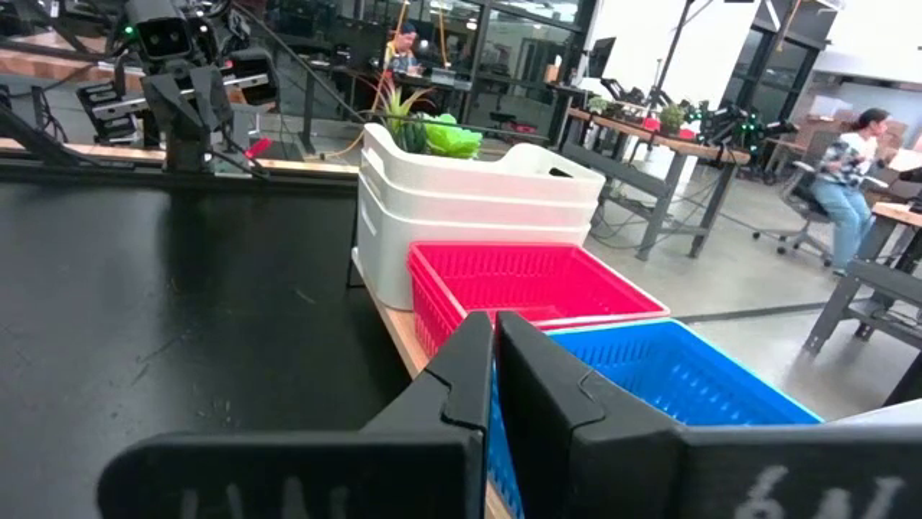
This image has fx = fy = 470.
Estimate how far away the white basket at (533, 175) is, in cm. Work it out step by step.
Actual span ≈ 20.2 cm
Edges: (362, 157), (601, 188)
Apparent span = sqrt((601 - 362)^2 + (188 - 157)^2) = 241 px
Depth = focal length * actual span / apparent span = 470 * 20.2 / 241 = 39.4 cm
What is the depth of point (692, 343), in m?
0.306
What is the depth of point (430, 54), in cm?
390.3
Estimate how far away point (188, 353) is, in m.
0.346
